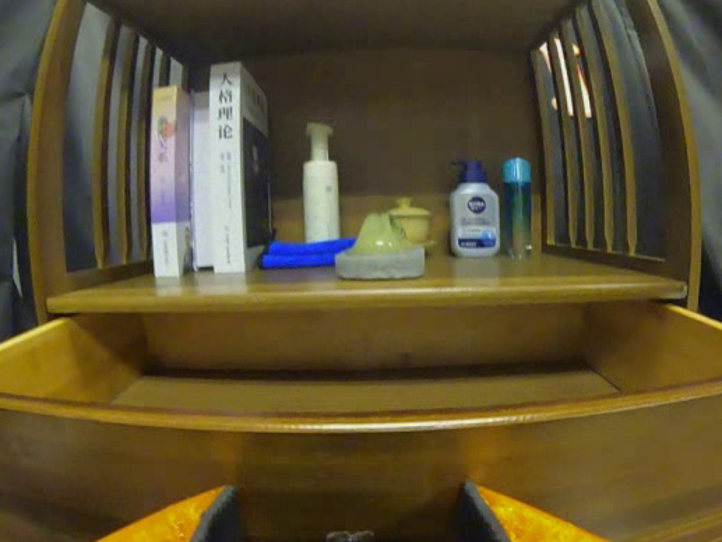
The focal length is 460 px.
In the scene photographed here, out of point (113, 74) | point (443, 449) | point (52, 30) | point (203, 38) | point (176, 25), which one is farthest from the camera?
point (203, 38)

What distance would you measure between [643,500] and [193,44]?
71.9 centimetres

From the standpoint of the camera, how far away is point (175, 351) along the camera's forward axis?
1.512 ft

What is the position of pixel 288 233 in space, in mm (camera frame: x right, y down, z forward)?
(-103, -62, 648)

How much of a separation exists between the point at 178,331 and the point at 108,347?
9.2cm

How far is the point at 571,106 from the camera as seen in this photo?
19.46 inches

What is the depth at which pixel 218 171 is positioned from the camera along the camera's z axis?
45.6 cm

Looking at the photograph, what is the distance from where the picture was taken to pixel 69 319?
12.71 inches

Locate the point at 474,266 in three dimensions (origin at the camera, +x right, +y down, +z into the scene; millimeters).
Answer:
(114, -7, 454)

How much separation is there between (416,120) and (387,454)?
1.956 feet

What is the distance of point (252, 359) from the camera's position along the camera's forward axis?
18.14 inches

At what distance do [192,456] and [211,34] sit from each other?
605mm

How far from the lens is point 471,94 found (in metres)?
0.62

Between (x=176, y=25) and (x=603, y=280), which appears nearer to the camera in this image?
(x=603, y=280)

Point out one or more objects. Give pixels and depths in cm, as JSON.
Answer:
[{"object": "green dish", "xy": [380, 250], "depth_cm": 36.4}, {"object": "white pump bottle", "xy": [320, 185], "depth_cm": 54.5}, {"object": "blue cloth", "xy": [305, 252], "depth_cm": 49.0}, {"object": "drawer", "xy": [366, 450], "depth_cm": 13.2}]

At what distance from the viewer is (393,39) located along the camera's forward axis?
1.942 ft

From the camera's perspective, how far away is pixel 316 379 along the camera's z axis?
0.44 metres

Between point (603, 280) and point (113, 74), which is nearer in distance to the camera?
point (603, 280)
